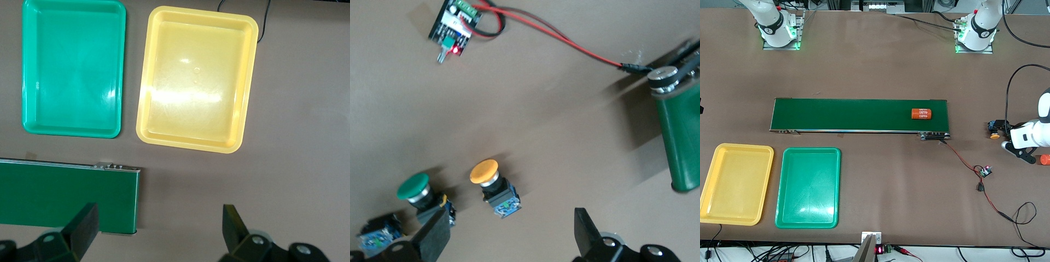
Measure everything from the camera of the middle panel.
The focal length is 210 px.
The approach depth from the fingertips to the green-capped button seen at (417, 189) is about 8.1 centimeters.
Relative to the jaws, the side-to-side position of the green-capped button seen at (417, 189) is 11.8 centimeters left.
